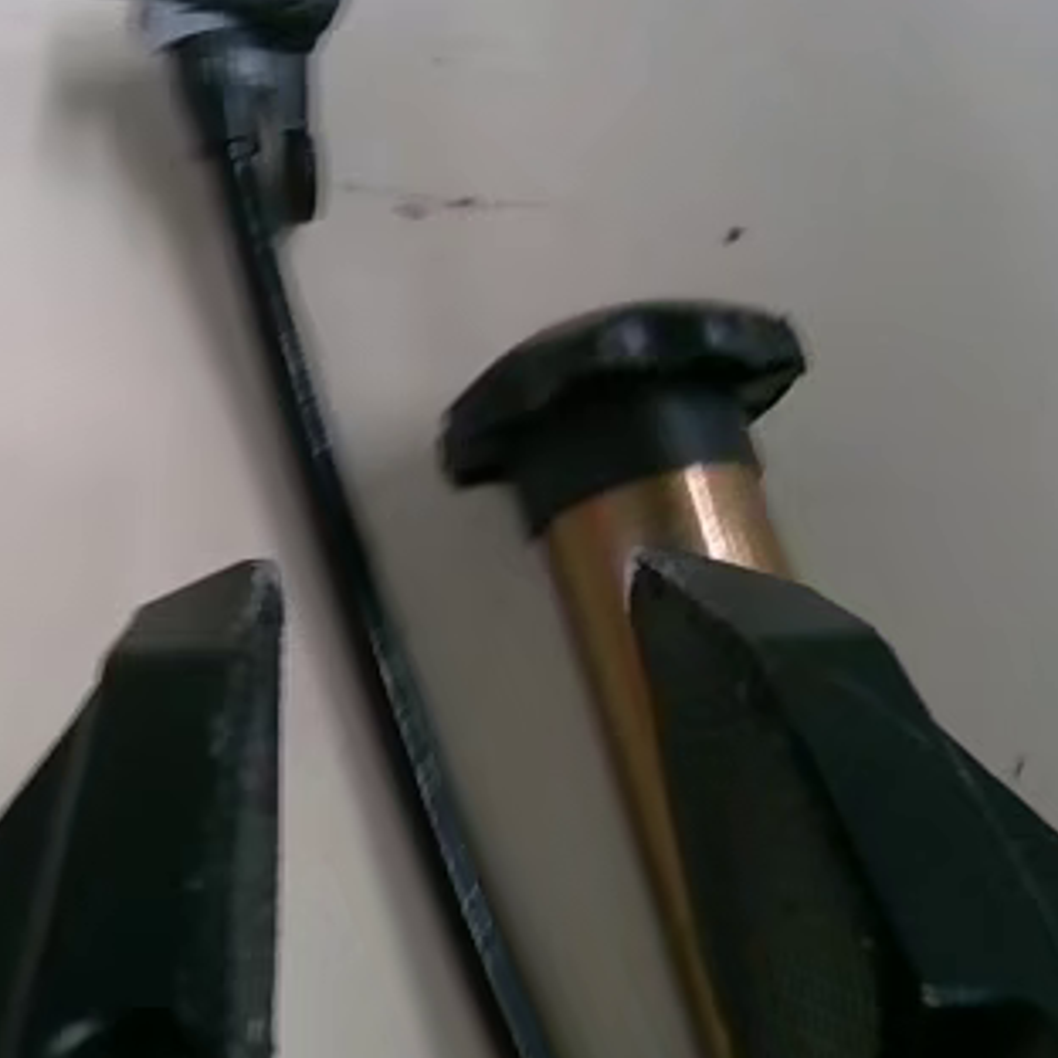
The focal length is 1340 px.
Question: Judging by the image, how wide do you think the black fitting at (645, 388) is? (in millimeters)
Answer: 19 mm

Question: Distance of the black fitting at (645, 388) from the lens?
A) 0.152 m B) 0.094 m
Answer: A

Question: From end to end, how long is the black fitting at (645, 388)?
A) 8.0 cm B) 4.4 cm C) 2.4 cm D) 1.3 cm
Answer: B

